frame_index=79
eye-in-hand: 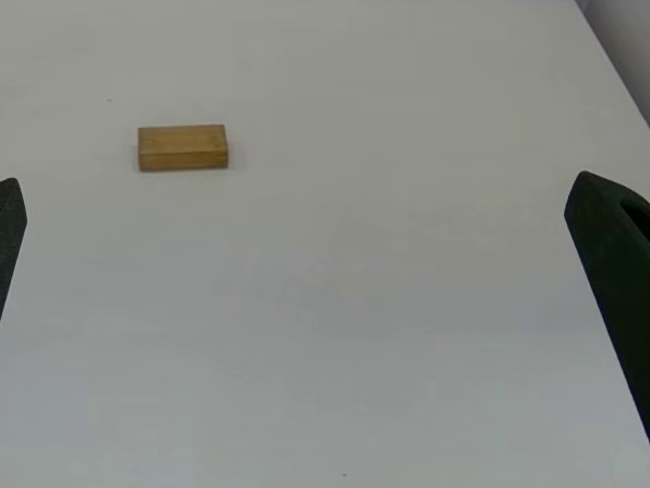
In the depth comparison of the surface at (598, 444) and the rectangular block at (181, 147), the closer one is the surface at (598, 444).
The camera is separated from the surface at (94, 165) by 44 centimetres.
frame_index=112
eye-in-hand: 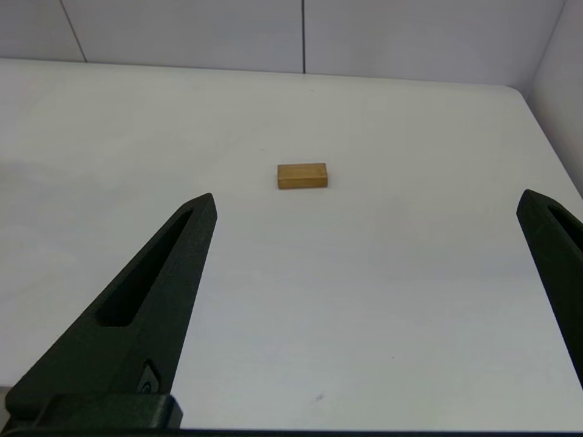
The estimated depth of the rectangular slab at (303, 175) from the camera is 45 centimetres.
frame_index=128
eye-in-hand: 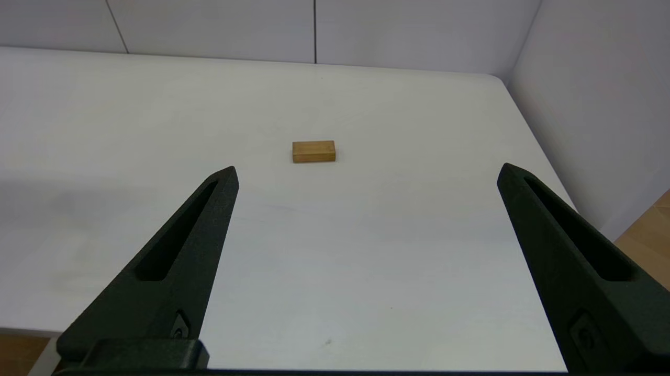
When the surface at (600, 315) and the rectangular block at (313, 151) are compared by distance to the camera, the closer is the surface at (600, 315).
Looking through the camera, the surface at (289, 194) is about 41 centimetres away.
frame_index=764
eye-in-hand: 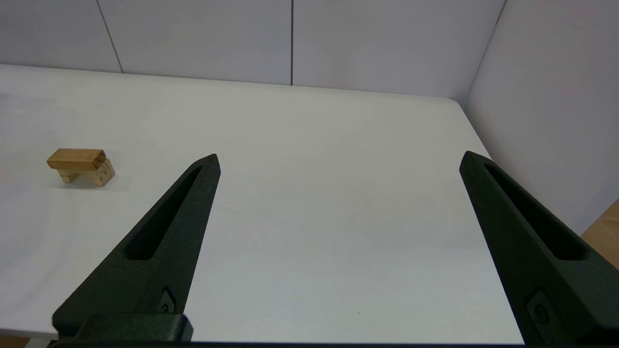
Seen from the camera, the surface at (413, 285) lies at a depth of 32 centimetres.
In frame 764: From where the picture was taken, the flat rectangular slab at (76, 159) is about 40 centimetres away.
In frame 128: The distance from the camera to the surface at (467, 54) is 63 centimetres.
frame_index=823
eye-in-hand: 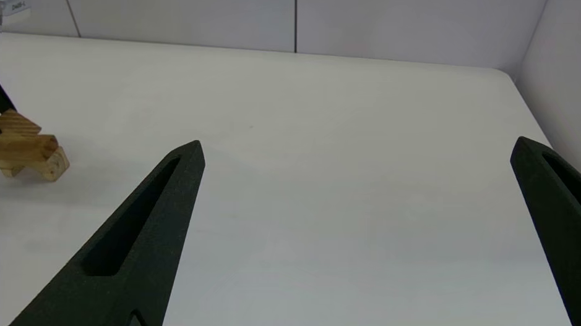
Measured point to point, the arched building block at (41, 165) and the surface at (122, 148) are 8 centimetres apart.
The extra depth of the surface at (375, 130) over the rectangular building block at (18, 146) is 9 centimetres.
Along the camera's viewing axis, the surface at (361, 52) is 67 centimetres out.
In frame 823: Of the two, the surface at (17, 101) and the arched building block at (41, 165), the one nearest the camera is the arched building block at (41, 165).
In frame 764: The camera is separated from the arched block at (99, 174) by 41 centimetres.
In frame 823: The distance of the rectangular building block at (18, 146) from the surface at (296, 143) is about 29 centimetres.
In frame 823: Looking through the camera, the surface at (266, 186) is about 43 centimetres away.
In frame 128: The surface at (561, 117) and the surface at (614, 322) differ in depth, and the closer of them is the surface at (614, 322).
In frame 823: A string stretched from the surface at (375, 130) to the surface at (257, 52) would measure 29 centimetres.
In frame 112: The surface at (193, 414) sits 28 centimetres from the camera.
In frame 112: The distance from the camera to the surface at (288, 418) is 28 centimetres.
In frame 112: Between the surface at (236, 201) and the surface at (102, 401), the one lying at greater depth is the surface at (236, 201).
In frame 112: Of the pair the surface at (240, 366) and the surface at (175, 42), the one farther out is the surface at (175, 42).
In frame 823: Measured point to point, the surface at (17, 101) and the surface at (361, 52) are 51 centimetres apart.
